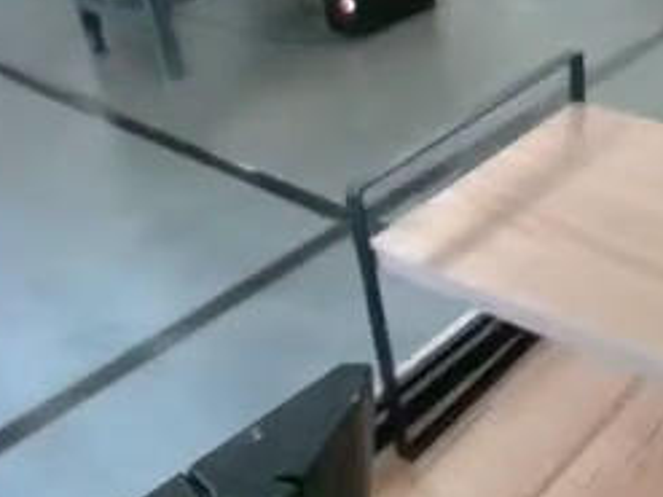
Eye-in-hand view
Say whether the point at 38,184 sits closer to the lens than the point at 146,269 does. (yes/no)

No.

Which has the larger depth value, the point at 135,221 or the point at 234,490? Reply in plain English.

The point at 135,221.

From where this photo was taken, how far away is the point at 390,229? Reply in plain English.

Somewhere near 1.4 feet.

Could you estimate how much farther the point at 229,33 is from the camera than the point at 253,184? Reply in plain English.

4.1 feet.

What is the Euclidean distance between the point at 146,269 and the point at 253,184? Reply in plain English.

My estimate is 1.6 feet.

